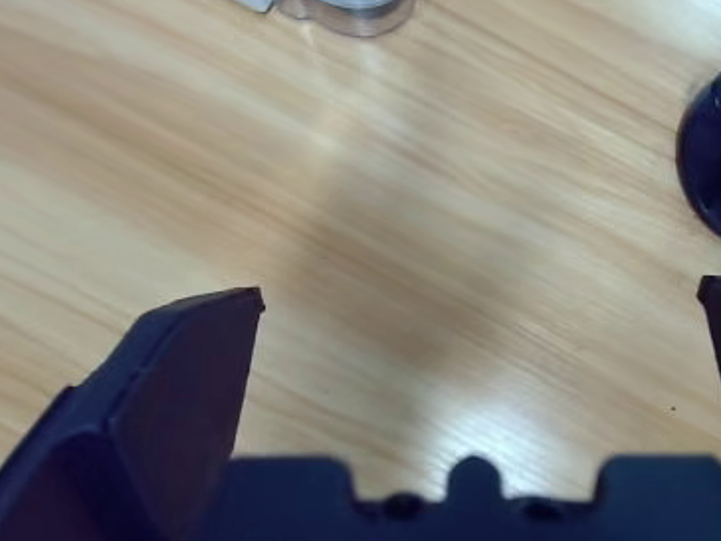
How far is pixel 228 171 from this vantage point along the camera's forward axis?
0.331 meters

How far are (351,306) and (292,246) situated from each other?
0.044 m

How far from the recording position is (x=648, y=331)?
0.967 feet

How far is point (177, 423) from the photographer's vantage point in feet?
0.298

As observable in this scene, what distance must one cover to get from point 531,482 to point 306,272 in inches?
6.32

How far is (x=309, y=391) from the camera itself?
30.6cm

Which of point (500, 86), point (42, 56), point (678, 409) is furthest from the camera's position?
point (42, 56)

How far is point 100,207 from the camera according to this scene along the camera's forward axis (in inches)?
13.11

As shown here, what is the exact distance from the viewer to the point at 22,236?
0.334 m

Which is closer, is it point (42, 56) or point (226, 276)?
point (226, 276)

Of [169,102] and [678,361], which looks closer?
[678,361]

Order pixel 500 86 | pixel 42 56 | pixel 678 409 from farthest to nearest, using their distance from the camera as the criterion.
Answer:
1. pixel 42 56
2. pixel 500 86
3. pixel 678 409

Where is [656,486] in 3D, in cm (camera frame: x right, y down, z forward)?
(2.7, 2.0, 4.9)

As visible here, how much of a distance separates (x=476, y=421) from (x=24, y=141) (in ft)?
0.895

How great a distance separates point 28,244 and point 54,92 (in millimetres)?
81

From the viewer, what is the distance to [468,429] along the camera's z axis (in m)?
0.295

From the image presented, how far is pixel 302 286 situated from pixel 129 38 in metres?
0.161

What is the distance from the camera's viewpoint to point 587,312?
0.983 feet

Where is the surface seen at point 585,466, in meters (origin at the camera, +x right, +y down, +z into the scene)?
(0.116, 0.102, 0.285)

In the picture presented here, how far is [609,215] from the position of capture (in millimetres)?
308

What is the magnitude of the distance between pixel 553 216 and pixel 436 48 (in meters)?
0.113

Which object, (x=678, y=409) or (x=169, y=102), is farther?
(x=169, y=102)

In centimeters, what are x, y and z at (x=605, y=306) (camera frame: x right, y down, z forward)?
(13.1, 1.8, 29.9)
